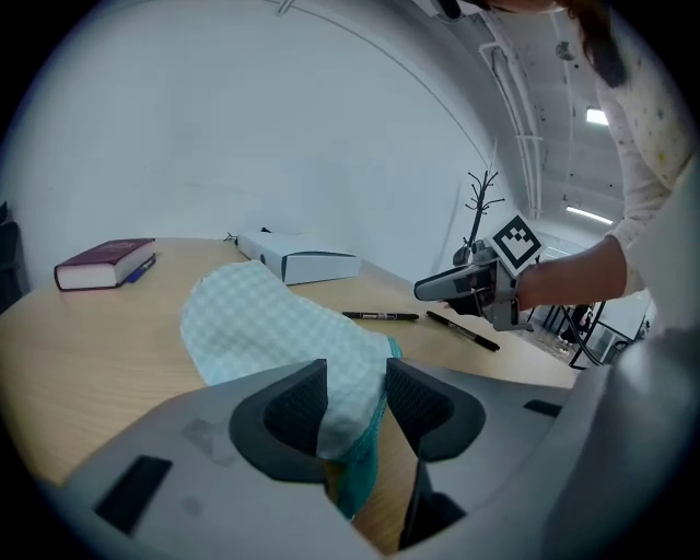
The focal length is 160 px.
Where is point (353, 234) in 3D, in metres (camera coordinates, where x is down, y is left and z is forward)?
(-0.254, -0.004, 0.926)

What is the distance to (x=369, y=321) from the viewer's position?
254 mm

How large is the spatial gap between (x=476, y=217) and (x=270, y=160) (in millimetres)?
1576

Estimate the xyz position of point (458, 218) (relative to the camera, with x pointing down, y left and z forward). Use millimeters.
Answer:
(-604, -1049, 1425)

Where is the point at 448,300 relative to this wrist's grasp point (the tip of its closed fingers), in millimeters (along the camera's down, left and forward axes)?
(-18, -151, 141)

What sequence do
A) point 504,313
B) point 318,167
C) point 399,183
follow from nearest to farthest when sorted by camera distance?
1. point 504,313
2. point 318,167
3. point 399,183

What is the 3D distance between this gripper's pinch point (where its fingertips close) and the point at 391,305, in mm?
231

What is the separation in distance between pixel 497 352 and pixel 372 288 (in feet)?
0.97

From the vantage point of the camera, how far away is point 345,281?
418 mm

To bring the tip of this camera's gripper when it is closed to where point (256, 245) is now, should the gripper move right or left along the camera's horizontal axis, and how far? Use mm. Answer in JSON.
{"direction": "left", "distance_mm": 234}

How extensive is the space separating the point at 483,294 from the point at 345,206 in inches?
31.07

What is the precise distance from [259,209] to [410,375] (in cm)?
79.2

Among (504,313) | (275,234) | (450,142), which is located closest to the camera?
(504,313)

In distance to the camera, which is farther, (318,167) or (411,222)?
(411,222)

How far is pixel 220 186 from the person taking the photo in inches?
20.15

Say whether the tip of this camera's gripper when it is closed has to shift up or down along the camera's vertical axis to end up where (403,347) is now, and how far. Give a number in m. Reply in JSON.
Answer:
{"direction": "down", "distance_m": 0.037}

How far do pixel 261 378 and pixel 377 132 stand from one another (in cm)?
112.1

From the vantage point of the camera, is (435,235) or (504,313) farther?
(435,235)

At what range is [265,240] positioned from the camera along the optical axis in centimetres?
39.7

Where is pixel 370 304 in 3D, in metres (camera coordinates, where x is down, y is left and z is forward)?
(0.050, -0.033, 0.315)

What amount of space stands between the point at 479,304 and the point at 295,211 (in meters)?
0.77

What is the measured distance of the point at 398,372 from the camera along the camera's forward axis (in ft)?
0.27

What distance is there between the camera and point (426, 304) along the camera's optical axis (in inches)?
14.90

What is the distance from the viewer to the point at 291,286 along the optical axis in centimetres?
31.6

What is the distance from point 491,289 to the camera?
19.0cm

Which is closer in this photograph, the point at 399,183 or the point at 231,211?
the point at 231,211

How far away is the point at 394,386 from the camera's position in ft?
0.28
